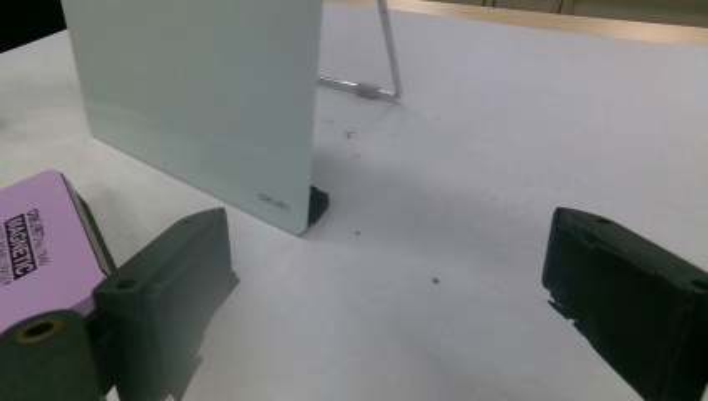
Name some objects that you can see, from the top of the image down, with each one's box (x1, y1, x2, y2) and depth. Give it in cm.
1. small glass whiteboard: [63, 0, 322, 234], 18.8 cm
2. purple magnetic whiteboard eraser: [0, 170, 115, 332], 15.8 cm

